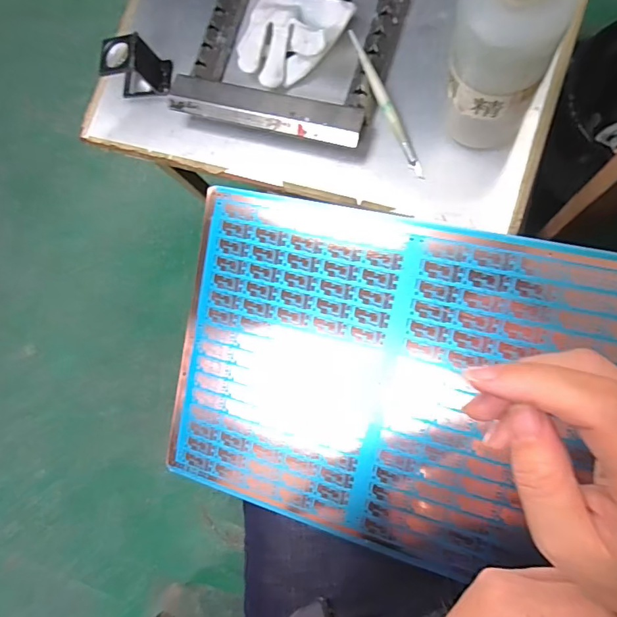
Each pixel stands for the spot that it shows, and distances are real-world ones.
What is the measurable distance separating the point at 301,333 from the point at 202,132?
0.852 ft

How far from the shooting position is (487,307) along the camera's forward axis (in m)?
0.306

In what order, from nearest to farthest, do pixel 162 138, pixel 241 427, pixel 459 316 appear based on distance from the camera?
pixel 459 316, pixel 241 427, pixel 162 138

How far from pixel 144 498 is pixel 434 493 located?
82.8 centimetres

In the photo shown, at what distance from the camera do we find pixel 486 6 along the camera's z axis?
28.6cm

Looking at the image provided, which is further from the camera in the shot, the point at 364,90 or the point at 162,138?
the point at 162,138

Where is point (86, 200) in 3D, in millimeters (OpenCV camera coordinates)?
(-557, -272, 1142)

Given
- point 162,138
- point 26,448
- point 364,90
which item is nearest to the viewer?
point 364,90

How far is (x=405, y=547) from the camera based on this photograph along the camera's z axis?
0.345 meters

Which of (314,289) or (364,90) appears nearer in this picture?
(314,289)

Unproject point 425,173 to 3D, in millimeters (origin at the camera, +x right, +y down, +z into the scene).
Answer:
(110, -126, 428)

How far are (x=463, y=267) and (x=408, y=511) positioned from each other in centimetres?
18.6

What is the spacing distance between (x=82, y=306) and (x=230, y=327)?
0.813 meters

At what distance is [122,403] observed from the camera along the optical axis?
1.011 meters

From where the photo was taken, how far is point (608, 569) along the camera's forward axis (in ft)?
0.538

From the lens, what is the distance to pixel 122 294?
3.383ft

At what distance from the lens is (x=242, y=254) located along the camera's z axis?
14.08 inches

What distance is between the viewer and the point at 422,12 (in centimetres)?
44.4

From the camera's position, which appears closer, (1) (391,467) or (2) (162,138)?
(1) (391,467)

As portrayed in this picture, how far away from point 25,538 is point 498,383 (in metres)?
1.187

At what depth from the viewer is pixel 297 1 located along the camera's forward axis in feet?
1.481

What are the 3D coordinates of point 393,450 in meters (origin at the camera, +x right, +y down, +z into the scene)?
(0.062, 0.105, 0.336)

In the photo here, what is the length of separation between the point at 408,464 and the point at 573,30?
410 millimetres
